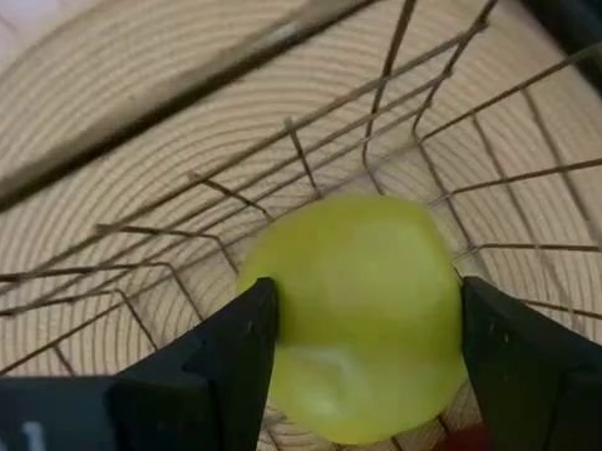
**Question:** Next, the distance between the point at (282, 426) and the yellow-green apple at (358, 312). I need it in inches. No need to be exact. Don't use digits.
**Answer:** Five inches.

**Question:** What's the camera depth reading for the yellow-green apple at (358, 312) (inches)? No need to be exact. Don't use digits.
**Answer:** Four inches.

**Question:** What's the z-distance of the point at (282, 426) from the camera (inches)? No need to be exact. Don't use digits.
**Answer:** Eight inches.

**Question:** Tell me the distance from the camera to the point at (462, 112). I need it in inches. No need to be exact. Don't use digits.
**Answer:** Seven inches.

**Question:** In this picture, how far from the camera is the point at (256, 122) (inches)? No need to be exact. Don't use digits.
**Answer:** Eight inches.

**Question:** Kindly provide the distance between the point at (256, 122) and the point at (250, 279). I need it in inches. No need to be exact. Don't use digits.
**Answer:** Four inches.

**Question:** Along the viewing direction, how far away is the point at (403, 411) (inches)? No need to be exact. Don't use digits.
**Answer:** Four inches.

